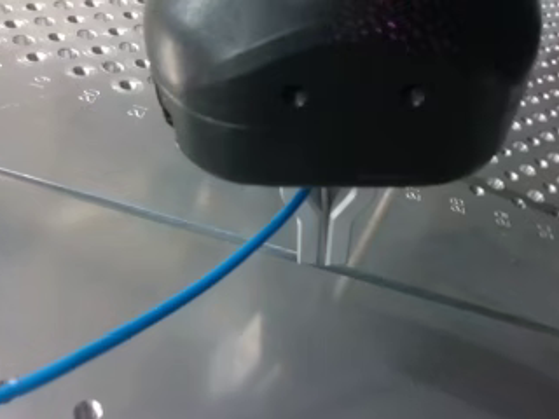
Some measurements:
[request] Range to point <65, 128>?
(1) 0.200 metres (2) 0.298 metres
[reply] 1
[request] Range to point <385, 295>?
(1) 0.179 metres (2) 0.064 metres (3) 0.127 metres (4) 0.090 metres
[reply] 1
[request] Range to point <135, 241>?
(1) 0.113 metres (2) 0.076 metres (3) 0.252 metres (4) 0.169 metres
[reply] 4
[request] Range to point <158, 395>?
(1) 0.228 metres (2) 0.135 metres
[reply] 2
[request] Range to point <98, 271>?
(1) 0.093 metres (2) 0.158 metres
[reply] 2
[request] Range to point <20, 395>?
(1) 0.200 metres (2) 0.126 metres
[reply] 2
